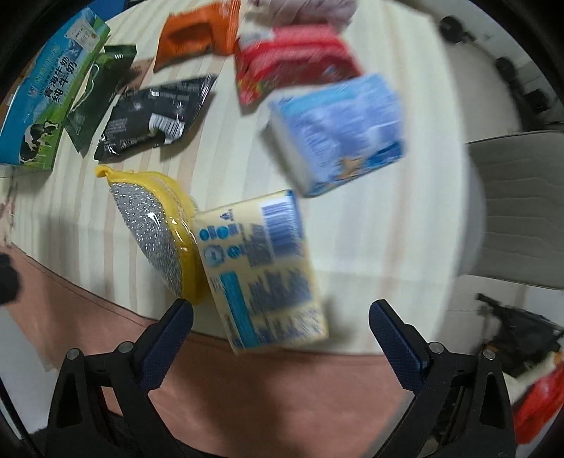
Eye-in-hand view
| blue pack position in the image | (338, 134) |
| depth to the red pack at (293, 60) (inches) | 4.6 |
